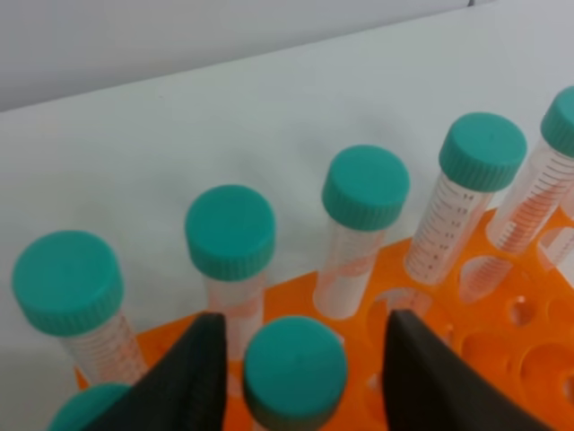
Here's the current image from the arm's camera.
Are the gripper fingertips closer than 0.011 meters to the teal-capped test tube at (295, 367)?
no
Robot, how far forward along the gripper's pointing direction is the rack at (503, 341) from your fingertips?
0.065 meters
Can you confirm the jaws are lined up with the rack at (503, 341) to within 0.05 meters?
no
